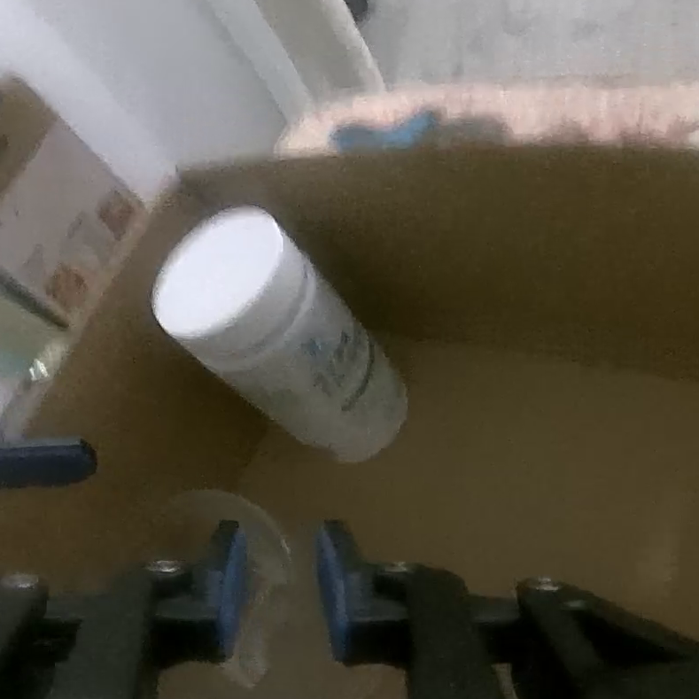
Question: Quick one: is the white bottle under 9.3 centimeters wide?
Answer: yes

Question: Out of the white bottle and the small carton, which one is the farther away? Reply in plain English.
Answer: the small carton

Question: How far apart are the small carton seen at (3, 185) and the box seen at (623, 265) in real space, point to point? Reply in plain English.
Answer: About 117 centimeters, straight-line.

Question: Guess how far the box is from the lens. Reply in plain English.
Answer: 19 centimeters.

